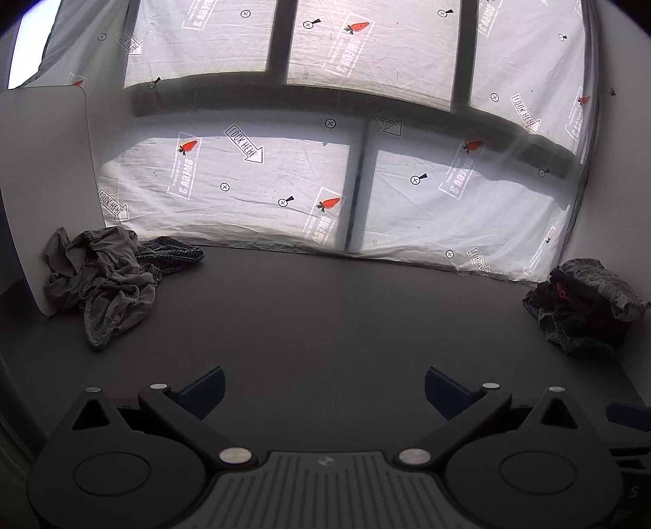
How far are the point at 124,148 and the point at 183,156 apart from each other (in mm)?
217

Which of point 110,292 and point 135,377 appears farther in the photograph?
point 110,292

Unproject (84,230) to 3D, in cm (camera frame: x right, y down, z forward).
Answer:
(-68.9, -18.9, 65.3)

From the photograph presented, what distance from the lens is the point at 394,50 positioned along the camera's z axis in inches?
25.46

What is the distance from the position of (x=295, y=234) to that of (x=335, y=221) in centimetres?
13.9

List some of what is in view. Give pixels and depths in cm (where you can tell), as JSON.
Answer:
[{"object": "bare dark table", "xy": [346, 318], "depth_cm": 69.3}, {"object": "printed white sheet", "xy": [285, 183], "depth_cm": 87.0}, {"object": "white board", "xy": [45, 183]}]

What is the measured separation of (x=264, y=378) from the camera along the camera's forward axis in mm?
510

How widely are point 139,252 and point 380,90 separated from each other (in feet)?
2.756

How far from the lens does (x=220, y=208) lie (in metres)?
0.922

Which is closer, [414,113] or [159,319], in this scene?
[159,319]

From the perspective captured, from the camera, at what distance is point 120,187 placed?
31.01 inches

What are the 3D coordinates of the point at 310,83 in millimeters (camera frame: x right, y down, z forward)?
(-39, -599, 699)

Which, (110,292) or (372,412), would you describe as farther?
(110,292)

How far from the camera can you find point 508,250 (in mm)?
962

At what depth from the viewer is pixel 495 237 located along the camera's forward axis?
3.089 ft

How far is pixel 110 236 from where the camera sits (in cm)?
67.3

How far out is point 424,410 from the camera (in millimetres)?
480

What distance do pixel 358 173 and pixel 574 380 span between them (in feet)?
2.754
